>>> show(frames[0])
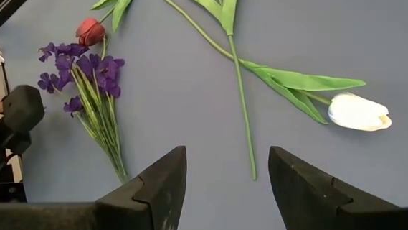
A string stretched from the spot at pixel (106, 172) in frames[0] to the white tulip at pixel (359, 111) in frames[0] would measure 297 millimeters.
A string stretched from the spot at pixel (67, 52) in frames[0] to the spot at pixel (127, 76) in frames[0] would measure 88 millimeters.
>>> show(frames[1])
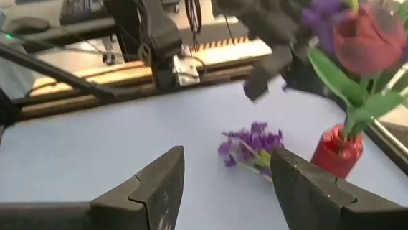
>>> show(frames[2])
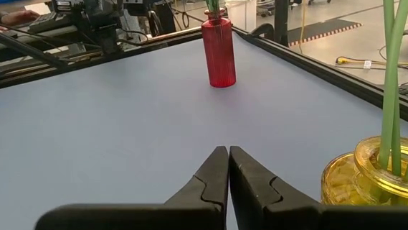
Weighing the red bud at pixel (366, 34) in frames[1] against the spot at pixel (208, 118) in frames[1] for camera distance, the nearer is the red bud at pixel (366, 34) in frames[1].
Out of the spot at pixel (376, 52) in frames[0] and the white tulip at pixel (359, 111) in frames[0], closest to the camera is the white tulip at pixel (359, 111) in frames[0].
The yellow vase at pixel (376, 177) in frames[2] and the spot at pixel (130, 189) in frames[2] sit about 229 millimeters from each other.
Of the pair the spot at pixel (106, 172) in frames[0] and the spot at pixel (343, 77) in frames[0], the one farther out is the spot at pixel (106, 172) in frames[0].
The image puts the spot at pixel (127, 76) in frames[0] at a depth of 345 millimeters.
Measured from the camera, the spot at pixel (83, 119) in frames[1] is 536 millimeters away.
